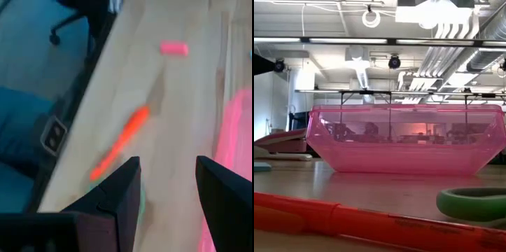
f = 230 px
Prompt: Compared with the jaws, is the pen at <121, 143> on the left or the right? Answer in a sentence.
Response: Horizontally, the pen at <121, 143> is offset from the gripper to the left.

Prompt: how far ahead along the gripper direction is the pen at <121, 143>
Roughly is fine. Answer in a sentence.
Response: In the pointing direction, the distance still to close between the jaws and the pen at <121, 143> is 8 inches.

